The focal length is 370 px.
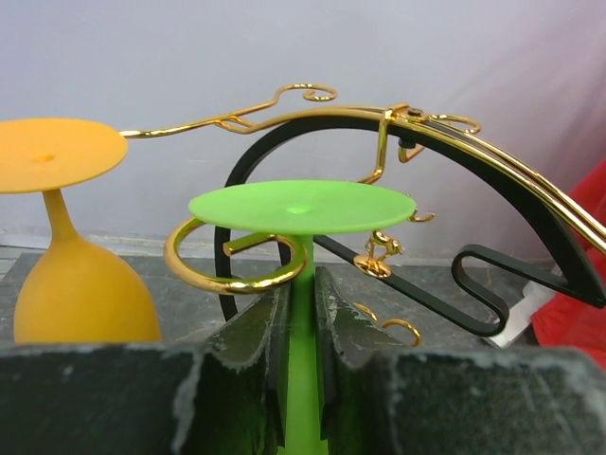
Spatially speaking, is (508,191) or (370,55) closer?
(508,191)

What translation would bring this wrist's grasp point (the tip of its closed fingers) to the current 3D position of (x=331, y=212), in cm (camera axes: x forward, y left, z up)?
(-2.3, -1.0, 2.4)

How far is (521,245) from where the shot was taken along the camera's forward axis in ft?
1.985

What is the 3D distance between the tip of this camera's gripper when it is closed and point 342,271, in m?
0.398

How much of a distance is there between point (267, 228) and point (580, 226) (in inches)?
4.95

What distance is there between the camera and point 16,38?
0.366 meters

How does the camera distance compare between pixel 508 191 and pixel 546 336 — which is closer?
pixel 508 191

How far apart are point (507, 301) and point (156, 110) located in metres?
0.545

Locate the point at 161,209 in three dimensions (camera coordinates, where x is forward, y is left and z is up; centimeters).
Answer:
(48.4, 19.4, 2.3)

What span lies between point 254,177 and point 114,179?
0.173 meters

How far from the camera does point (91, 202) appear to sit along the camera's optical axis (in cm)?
46.9

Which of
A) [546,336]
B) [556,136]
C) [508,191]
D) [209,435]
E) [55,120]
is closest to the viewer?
[209,435]

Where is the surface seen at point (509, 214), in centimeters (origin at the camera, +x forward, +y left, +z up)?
(56.6, -31.0, 1.9)

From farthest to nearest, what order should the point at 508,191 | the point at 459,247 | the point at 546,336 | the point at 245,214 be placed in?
the point at 459,247 → the point at 546,336 → the point at 508,191 → the point at 245,214

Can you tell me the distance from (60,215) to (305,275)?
147 millimetres

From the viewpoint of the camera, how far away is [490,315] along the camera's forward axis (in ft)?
1.688

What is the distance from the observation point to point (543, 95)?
468mm

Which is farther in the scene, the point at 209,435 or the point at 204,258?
the point at 204,258

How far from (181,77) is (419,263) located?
426 mm

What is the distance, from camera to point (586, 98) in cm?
47.9

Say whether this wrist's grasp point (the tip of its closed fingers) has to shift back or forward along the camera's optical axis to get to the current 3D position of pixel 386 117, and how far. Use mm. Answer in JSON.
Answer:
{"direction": "forward", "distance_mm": 27}

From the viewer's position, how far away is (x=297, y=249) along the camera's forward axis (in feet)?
0.402

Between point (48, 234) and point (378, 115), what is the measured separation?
1.613 feet

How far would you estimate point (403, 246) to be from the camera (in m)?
0.567

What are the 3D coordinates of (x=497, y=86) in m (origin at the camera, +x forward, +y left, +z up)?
(0.453, -0.234, 0.173)

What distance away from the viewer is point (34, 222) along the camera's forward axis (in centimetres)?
47.7

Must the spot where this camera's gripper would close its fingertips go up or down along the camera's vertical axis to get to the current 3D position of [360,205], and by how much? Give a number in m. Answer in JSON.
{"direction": "up", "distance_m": 0.027}
